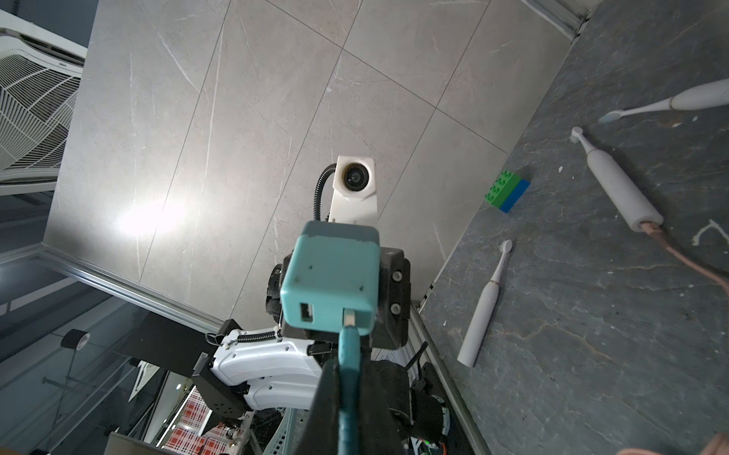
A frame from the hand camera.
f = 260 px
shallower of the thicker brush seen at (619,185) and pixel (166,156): the thicker brush seen at (619,185)
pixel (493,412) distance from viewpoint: 35.1 cm
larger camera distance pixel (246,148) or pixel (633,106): pixel (246,148)
